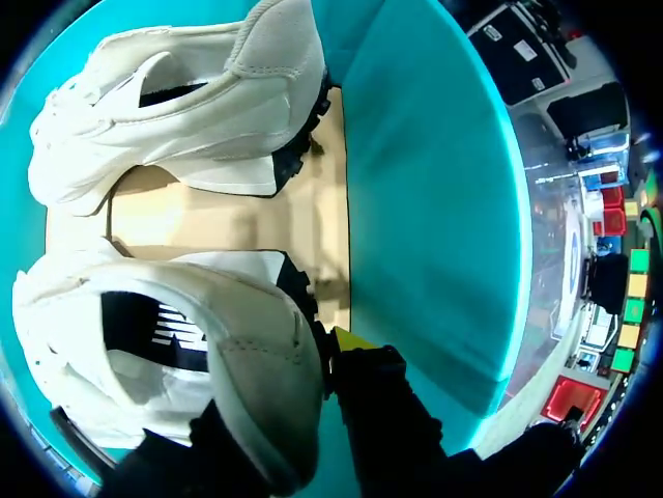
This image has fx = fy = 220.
**Tell me the distance from the viewpoint to the surface at column 435, row 123.**
I'd say 0.068 m.

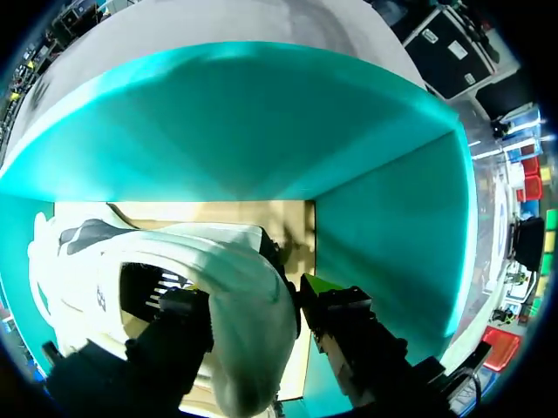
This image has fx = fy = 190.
**Tell me the distance from the viewpoint to the surface at column 297, row 191.**
I'd say 0.126 m.

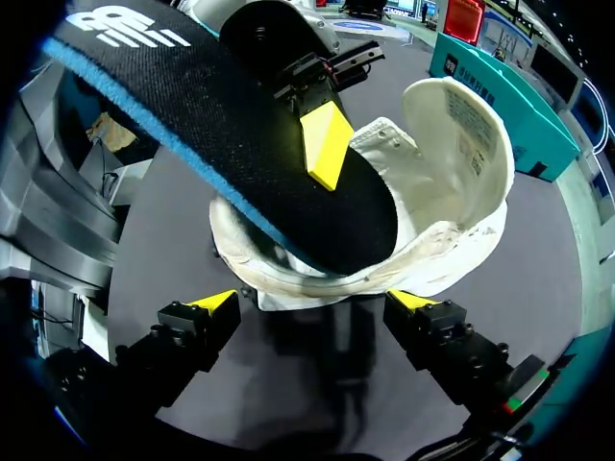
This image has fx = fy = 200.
**Tell me the distance from the viewpoint to the surface at column 299, row 205.**
I'd say 0.080 m.

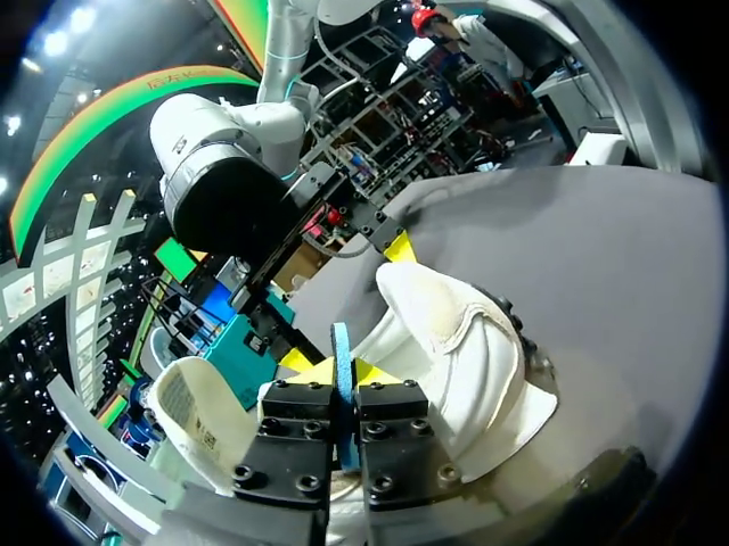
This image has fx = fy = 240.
**Tell me the distance from the viewpoint to the surface at column 347, row 137.**
I'd say 2.062 m.

